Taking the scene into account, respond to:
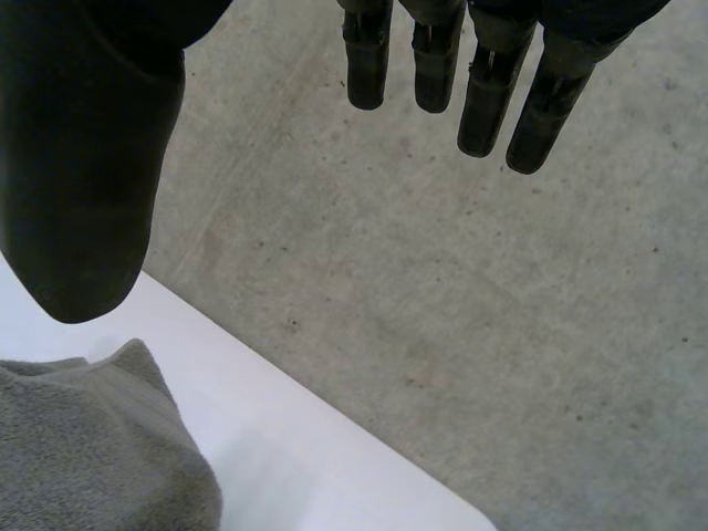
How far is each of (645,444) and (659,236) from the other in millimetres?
300

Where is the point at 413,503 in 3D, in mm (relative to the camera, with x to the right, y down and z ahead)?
(84, 323, 577)

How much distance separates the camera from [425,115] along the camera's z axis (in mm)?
625

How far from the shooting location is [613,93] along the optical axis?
574mm

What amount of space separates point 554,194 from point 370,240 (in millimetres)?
268

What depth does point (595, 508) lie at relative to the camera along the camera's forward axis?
2.112ft

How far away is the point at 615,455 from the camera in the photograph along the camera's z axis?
63.1 cm

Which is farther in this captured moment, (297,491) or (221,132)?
(221,132)

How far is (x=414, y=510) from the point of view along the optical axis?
0.566 metres

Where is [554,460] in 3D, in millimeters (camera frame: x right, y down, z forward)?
(306, 298, 647)

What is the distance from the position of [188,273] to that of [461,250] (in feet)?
1.433

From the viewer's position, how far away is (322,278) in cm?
67.8

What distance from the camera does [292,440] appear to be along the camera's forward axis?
1.836ft

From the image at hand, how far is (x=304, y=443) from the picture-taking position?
566 mm

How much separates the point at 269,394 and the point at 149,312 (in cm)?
21.3

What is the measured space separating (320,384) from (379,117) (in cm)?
42.1

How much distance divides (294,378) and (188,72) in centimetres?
51.4

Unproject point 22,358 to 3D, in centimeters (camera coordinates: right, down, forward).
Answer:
(-34.6, 10.3, 45.6)

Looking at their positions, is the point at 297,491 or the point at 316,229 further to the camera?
the point at 316,229

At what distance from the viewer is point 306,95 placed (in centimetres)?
65.3
